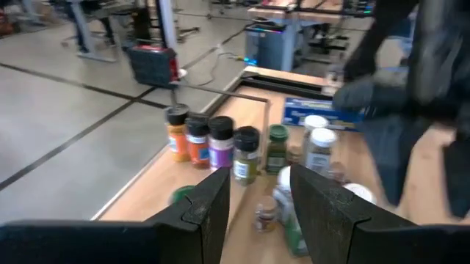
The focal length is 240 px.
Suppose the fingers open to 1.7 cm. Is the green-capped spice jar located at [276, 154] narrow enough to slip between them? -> No.
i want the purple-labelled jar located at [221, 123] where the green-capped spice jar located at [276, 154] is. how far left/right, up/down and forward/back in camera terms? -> Right by 10.5 cm / down by 5.8 cm / forward by 8.0 cm.
